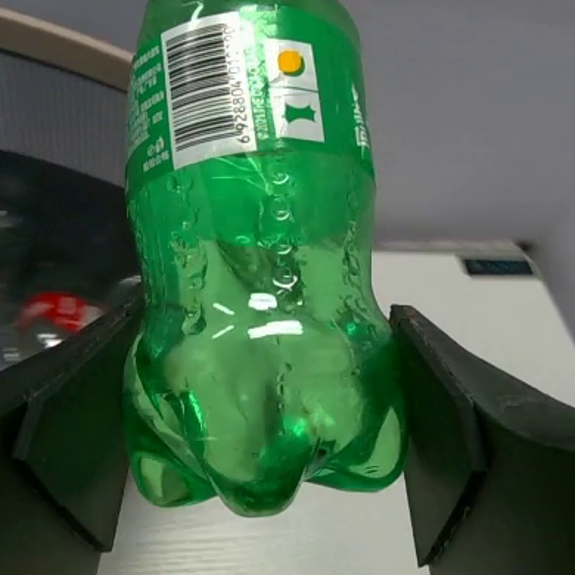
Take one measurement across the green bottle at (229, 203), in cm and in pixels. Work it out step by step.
Physical size ≈ 5.4 cm
Edge pixels: (128, 208), (373, 196)
Size in the image = √((373 - 128)² + (208 - 196)²) = 245 px
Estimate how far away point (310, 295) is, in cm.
11.2
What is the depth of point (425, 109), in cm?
59.9
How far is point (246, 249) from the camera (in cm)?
11.3
